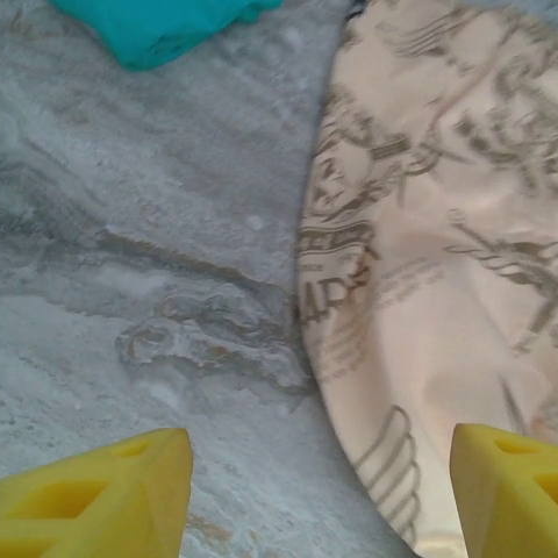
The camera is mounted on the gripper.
The distance from the fingertips to the teal shirt at pixel (162, 21) is 0.289m.
